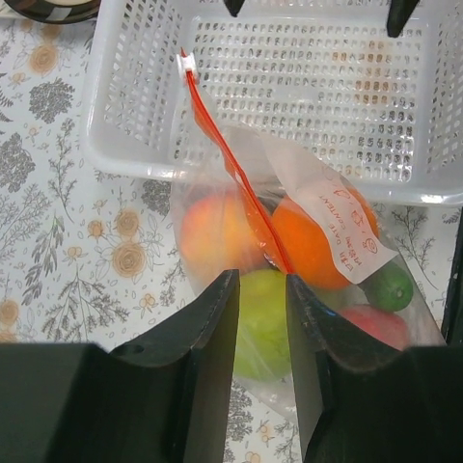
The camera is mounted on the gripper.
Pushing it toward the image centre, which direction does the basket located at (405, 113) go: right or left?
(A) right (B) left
B

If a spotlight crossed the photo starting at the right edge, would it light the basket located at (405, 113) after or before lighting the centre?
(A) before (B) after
A

